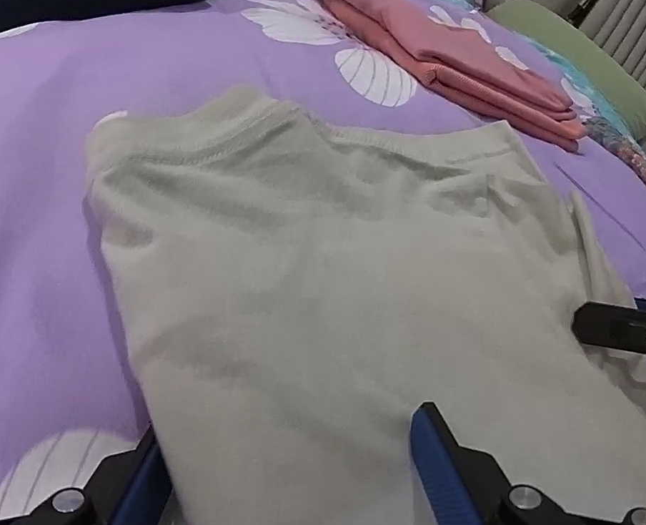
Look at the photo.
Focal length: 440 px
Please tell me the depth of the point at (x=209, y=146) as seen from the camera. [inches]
6.0 in
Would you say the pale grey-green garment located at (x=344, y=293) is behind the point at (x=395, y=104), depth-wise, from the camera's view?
no
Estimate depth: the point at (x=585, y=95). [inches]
27.5 in
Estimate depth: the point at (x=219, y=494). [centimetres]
9.1 cm
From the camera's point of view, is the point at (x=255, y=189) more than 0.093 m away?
yes
